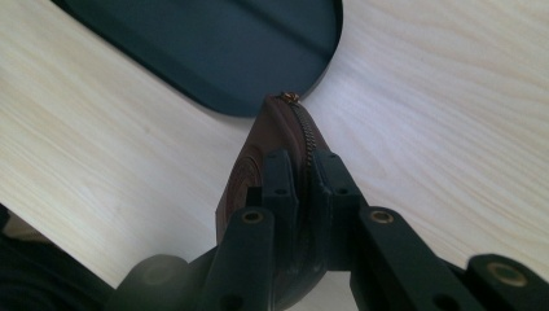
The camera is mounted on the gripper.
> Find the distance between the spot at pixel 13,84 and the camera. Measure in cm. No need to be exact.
Its depth is about 28 cm.
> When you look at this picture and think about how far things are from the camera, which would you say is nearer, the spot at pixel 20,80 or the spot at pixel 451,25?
The spot at pixel 451,25 is in front.
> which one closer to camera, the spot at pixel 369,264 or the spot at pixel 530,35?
the spot at pixel 369,264
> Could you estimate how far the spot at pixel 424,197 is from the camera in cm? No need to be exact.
24 cm.
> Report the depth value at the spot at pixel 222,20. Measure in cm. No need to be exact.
Around 25 cm.
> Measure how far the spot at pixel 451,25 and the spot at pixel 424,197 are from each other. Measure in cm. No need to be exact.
Roughly 15 cm.
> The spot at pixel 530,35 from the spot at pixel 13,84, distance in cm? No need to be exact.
Somewhere around 47 cm.
